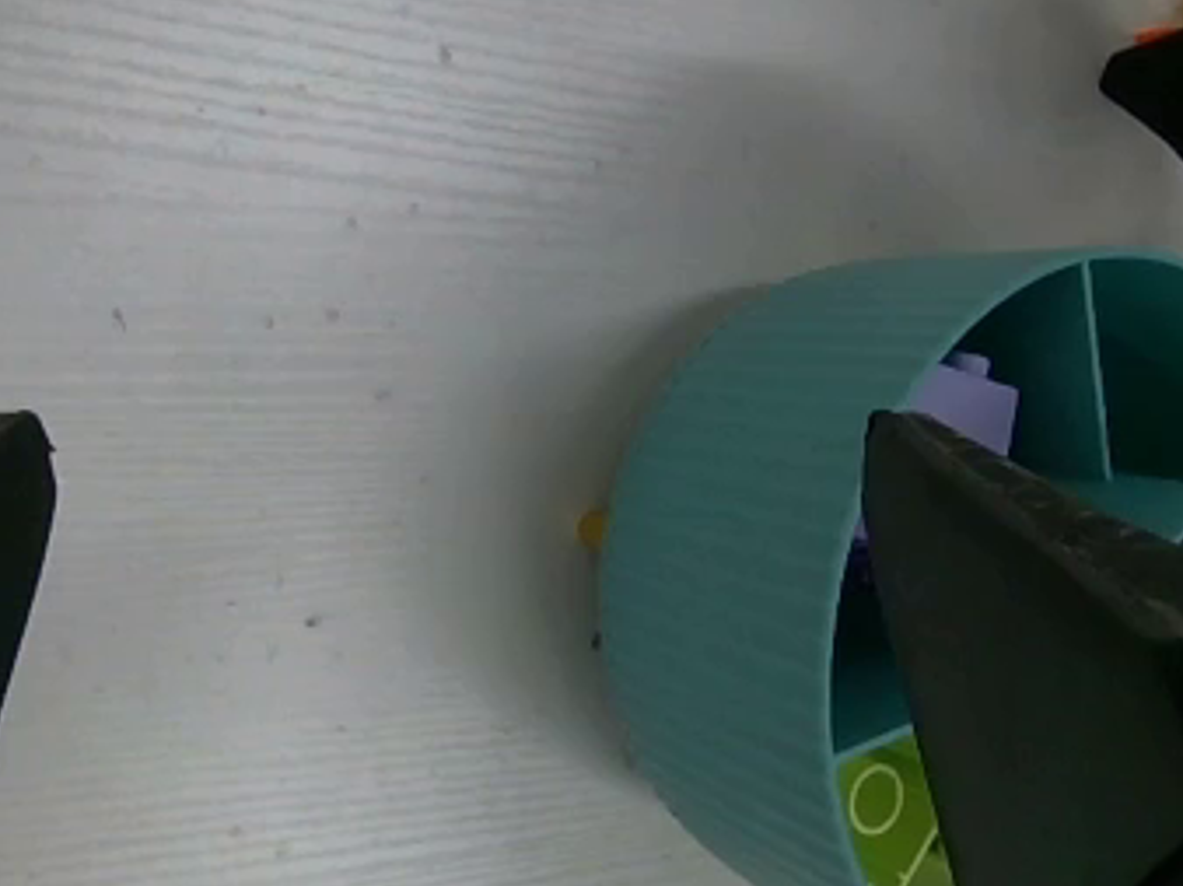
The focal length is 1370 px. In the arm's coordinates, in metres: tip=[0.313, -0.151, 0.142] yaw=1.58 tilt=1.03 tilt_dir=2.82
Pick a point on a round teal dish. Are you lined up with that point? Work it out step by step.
Round teal dish: pixel (1170, 404)
Where the gripper would land if lowered vertically: (156, 411)
Error right in the picture ≈ 0.204 m
Error up in the picture ≈ -0.002 m
Picture right, in the arm's axes = (cos(yaw), sin(yaw)) = (cos(1.58), sin(1.58)) = (-0.009, 1.000)
Picture up, in the arm's axes = (-sin(yaw), cos(yaw)) = (-1.000, -0.009)
Move = error right × picture right + error up × picture up = 0.204 × (-0.009, 1.000) + (-0.002) × (-1.000, -0.009) = (0.000, 0.204) m
Goal = tip + move = (0.313, -0.151) + (0.000, 0.204) = (0.313, 0.053) m
Distance to move = √(0.000² + 0.204²) = 0.204 m
Lined up (within 0.02 m)? 0.204 ≥ 0.02, so no
